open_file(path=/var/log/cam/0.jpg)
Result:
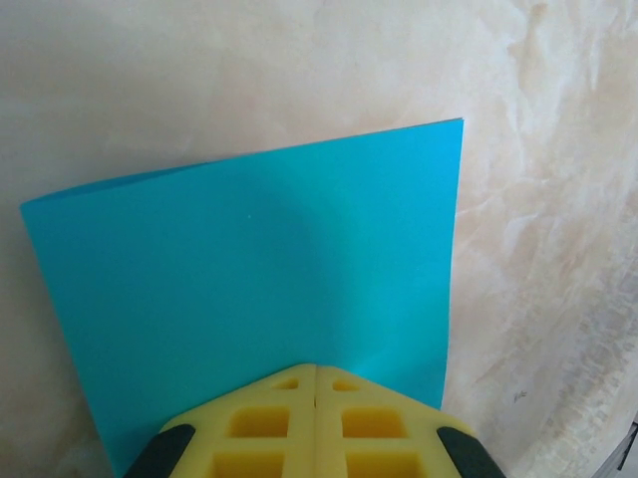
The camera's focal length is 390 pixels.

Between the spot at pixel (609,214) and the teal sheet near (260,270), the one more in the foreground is the teal sheet near (260,270).
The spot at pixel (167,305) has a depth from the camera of 6.5 cm.
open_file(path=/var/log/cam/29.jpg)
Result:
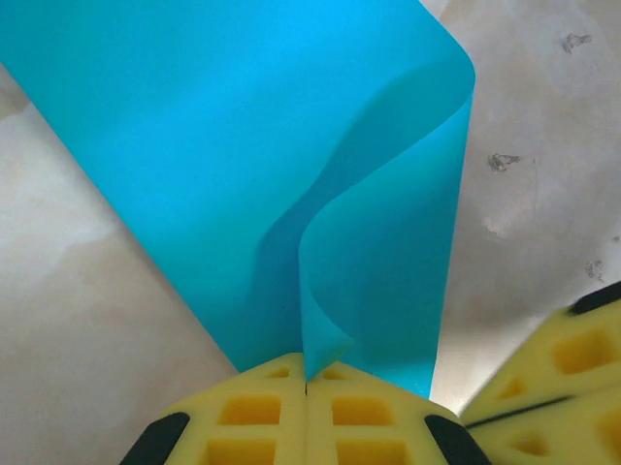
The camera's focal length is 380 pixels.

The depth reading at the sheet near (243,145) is 8.7 cm.
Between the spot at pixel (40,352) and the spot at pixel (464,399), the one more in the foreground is the spot at pixel (40,352).
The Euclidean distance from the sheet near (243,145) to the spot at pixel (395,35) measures 5.1 cm.
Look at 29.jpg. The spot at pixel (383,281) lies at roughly 9.9 cm from the camera.
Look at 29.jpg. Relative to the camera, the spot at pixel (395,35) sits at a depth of 9.9 cm.
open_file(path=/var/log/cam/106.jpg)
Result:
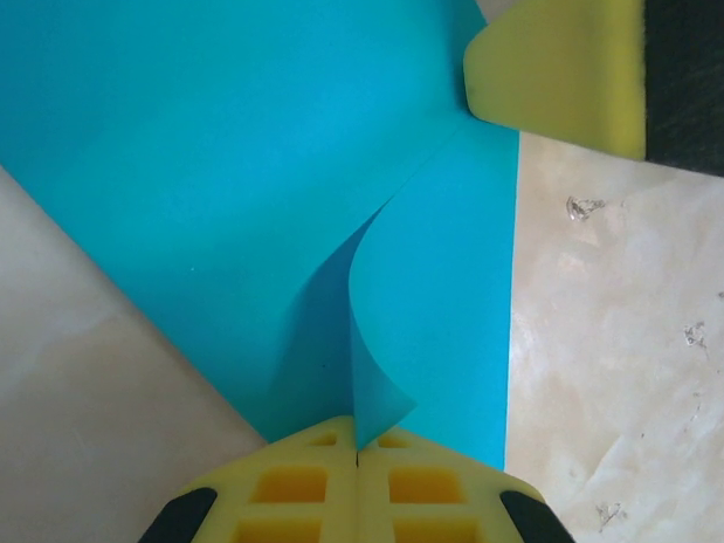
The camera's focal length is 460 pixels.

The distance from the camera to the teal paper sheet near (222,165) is 8.4 cm.
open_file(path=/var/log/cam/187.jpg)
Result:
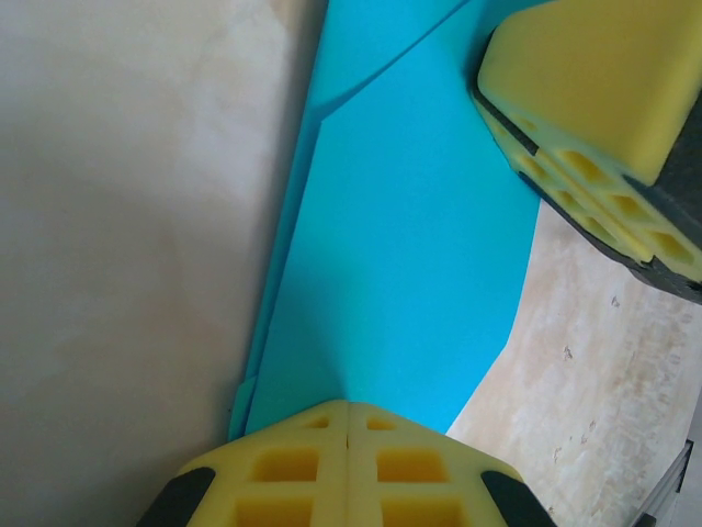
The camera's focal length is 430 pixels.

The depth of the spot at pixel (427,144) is 8.9 cm.
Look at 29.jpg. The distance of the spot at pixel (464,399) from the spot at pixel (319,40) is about 10.8 cm.
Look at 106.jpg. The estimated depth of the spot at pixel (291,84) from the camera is 8.8 cm.
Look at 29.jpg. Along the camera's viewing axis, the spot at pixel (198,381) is 8.8 cm out.
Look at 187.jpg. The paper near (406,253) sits 9.2 cm from the camera.
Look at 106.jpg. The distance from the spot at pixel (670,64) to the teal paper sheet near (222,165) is 7.2 cm.
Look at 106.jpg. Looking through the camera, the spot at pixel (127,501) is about 8.1 cm away.
